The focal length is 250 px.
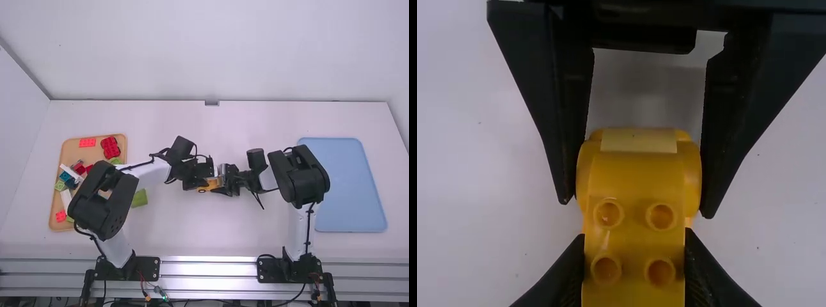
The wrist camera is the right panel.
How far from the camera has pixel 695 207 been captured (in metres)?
0.098

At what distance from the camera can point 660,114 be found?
14.5cm

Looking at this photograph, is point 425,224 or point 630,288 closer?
point 630,288

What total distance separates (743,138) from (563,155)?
6.5 centimetres

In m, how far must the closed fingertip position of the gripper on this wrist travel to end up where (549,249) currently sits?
0.061

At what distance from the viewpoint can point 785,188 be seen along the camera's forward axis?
134mm

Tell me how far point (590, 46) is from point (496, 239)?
115mm

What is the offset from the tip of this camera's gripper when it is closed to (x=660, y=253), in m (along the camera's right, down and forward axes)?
(0.010, -0.005, -0.019)

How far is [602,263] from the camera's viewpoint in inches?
3.04

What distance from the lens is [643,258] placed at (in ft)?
0.251

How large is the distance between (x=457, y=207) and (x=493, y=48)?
0.101 metres

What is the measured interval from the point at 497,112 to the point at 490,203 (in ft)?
0.179

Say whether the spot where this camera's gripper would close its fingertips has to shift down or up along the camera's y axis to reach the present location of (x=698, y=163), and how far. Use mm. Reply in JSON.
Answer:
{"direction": "up", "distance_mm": 31}

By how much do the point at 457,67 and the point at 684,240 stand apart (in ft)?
0.561

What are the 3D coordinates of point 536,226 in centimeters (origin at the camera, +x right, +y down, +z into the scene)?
(-5.0, 3.9, 13.8)

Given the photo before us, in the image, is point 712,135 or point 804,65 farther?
point 712,135

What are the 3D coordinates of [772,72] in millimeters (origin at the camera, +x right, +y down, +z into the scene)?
(43, -24, 72)

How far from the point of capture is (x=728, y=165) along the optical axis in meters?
0.091

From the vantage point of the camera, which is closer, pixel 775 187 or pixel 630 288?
pixel 630 288

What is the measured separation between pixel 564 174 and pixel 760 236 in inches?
4.19

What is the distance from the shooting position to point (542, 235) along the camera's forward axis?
13.7 centimetres

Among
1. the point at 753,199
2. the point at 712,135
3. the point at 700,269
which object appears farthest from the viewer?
the point at 753,199

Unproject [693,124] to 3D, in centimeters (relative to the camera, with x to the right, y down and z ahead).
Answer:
(3.8, -1.8, 14.3)

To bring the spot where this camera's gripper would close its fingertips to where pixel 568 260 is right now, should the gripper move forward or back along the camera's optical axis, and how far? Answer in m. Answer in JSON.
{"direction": "back", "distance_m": 0.025}

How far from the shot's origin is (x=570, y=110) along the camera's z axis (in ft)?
0.300

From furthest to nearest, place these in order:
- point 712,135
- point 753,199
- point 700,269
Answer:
1. point 753,199
2. point 712,135
3. point 700,269

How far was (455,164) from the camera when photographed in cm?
14.7
